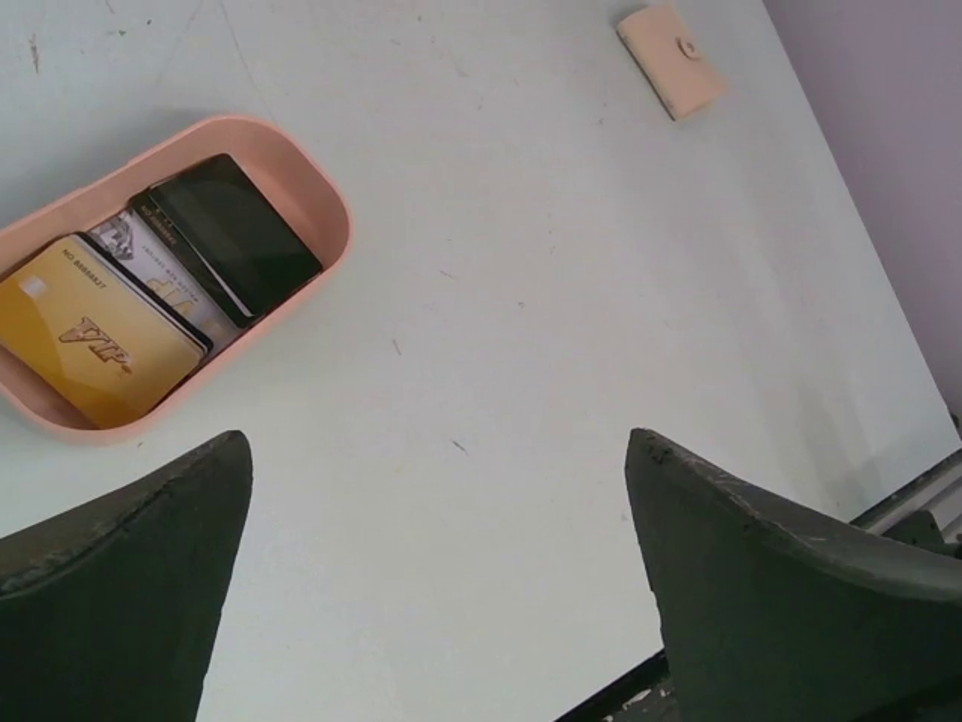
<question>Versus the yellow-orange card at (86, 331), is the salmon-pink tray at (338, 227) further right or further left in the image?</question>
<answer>right</answer>
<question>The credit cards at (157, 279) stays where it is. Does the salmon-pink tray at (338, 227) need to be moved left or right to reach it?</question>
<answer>left</answer>
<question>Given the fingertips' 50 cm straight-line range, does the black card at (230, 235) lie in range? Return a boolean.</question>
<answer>True</answer>
